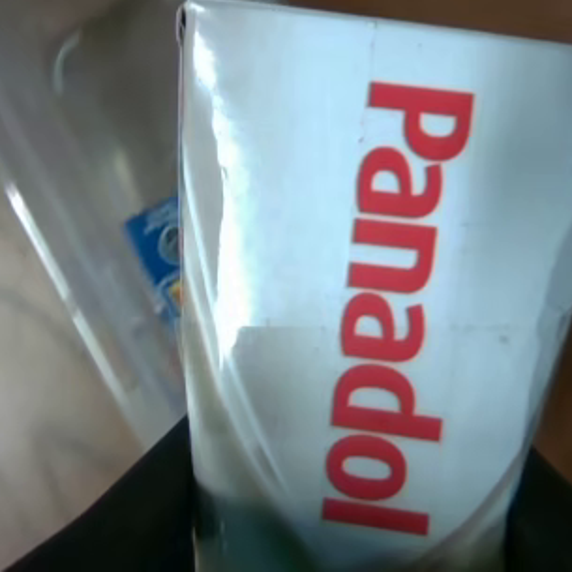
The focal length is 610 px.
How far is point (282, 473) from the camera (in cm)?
6.7
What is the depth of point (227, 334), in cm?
6.5
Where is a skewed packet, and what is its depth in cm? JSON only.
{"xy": [409, 150], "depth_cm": 5.9}
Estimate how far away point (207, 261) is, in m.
0.064
